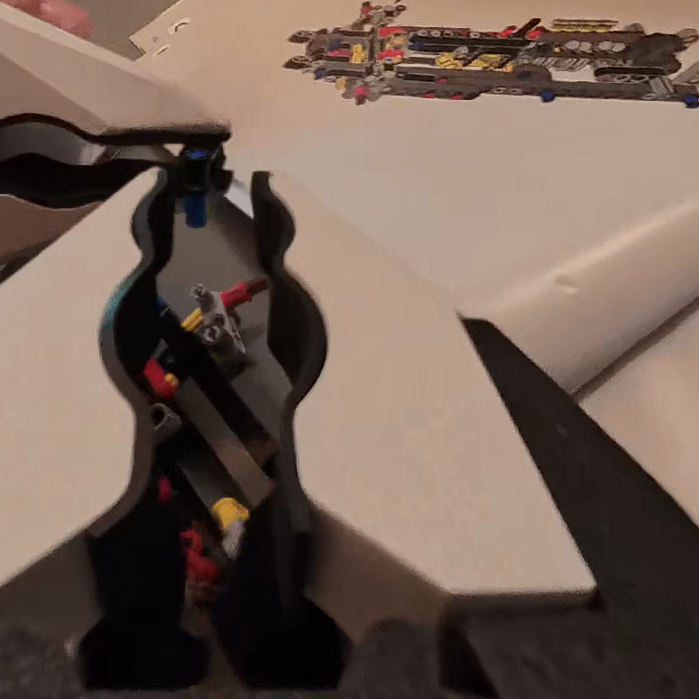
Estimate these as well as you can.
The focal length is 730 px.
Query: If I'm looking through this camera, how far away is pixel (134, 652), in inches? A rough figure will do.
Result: roughly 8 in
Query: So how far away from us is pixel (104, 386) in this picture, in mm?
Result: roughly 82 mm
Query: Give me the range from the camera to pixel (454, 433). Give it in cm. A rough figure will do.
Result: roughly 8 cm
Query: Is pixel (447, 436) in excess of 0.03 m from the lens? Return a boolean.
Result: true
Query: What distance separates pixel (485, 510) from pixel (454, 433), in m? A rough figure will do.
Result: roughly 0.01 m
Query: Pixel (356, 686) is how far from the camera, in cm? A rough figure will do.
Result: roughly 6 cm
